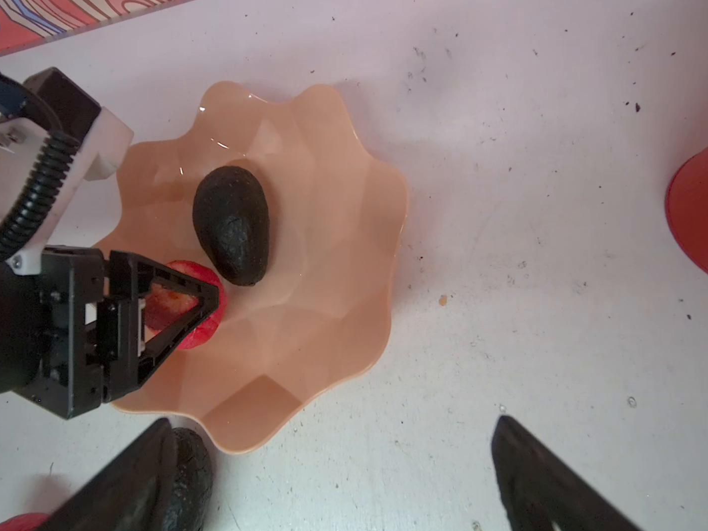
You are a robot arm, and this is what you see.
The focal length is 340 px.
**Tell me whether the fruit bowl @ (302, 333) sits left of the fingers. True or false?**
true

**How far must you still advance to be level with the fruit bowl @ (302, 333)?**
13.8 cm

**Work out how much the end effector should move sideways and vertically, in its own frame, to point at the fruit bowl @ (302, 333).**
left: 1.8 cm, down: 8.5 cm

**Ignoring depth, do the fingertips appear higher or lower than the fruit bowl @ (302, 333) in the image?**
lower

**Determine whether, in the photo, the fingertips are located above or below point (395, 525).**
above

